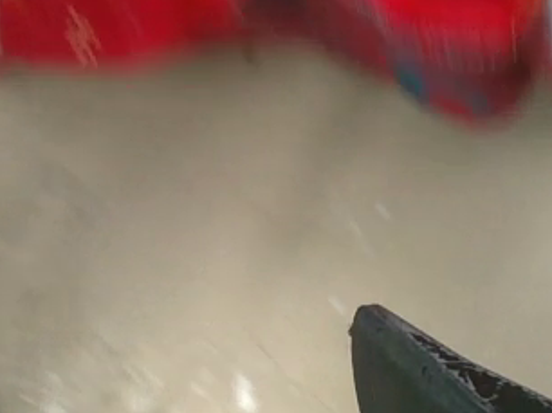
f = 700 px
The picture puts the point at [311, 330] at a depth of 48.3 cm.
Relative to the camera, the point at [442, 256] sits at a depth of 48.6 cm.
The point at [109, 273] has a depth from the camera of 50.2 cm.
The z-distance from the camera to the point at [367, 377] is 14.0 cm.
From the viewpoint of this photo, the point at [486, 157] is 49.7 cm away.
The depth at the point at [248, 262] is 49.6 cm.
